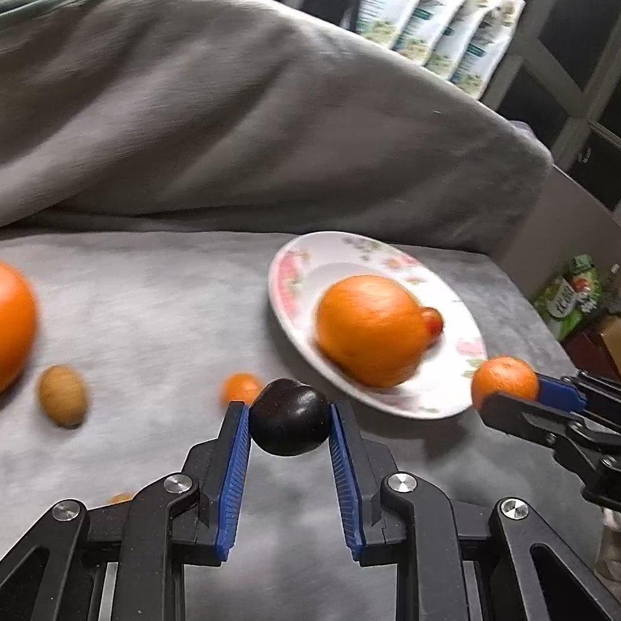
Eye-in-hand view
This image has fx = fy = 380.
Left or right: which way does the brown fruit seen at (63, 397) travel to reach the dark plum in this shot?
Right
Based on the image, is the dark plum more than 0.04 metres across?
No
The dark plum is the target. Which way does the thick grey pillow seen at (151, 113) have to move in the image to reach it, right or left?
Right
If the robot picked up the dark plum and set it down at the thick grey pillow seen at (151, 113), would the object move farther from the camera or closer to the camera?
Farther
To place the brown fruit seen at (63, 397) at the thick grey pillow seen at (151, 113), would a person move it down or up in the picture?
Up
